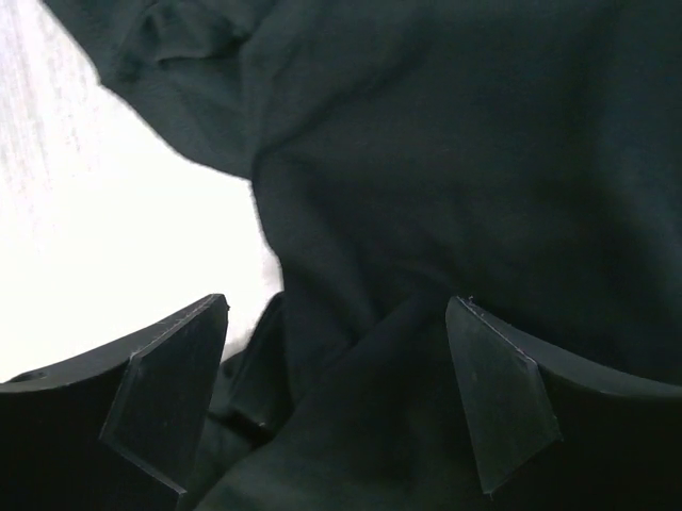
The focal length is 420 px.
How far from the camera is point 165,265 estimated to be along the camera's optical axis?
7.61 inches

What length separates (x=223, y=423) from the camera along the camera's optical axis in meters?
0.173

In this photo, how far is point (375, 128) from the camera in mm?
145

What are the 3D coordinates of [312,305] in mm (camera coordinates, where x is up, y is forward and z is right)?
(-19, 158, -11)

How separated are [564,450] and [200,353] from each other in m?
0.095

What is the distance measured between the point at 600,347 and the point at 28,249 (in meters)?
0.253

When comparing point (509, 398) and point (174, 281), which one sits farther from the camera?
point (174, 281)

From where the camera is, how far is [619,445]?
60mm

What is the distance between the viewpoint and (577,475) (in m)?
0.070

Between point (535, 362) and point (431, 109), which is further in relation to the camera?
point (431, 109)

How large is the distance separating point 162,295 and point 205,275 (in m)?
0.025

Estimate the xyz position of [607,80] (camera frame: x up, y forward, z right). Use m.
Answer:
(0.056, 0.132, 0.085)

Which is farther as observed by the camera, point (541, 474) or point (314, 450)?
point (314, 450)

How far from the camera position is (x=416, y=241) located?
155 mm

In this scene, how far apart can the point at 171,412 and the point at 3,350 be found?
17.3cm

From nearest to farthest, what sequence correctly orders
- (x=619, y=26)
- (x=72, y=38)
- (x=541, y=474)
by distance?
1. (x=541, y=474)
2. (x=619, y=26)
3. (x=72, y=38)

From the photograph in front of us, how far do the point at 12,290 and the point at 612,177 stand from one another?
0.869 ft

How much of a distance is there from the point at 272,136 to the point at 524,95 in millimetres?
88

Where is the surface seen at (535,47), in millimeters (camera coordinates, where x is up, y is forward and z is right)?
(69, 136, 64)

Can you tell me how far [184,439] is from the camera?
113 mm

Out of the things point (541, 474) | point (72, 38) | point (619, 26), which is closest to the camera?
point (541, 474)

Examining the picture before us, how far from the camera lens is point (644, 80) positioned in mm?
130

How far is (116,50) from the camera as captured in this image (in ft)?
0.535
